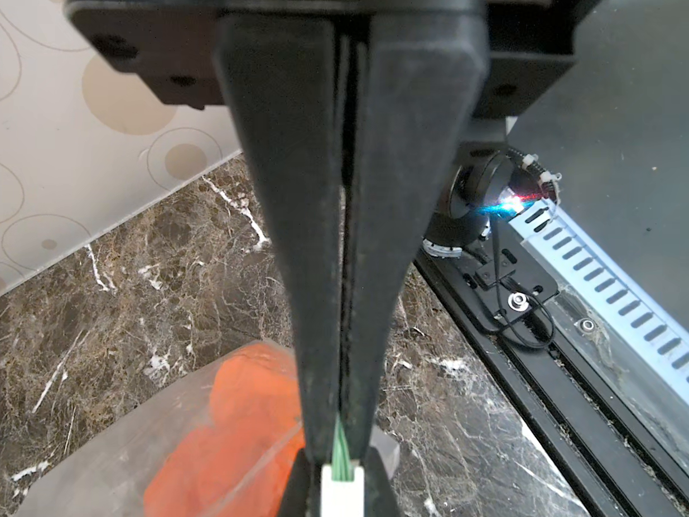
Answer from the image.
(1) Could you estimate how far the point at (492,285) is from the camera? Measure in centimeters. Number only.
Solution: 31.8
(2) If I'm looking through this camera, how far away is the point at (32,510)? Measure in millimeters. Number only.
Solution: 329
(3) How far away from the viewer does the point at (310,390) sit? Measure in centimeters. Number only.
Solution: 7.6
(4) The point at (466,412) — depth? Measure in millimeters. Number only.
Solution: 291
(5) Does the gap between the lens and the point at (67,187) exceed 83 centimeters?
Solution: no
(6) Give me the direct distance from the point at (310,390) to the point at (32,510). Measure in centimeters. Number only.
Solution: 41.2
